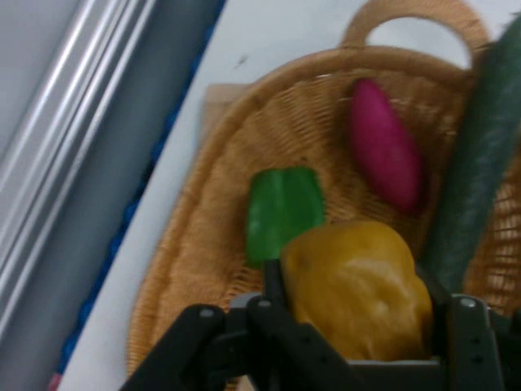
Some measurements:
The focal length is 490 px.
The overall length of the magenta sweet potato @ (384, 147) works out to 0.099 m.
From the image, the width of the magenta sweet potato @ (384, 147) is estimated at 0.047 m.
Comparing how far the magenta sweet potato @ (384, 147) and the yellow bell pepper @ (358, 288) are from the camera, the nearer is the yellow bell pepper.
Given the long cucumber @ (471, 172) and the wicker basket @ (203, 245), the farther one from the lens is the wicker basket.
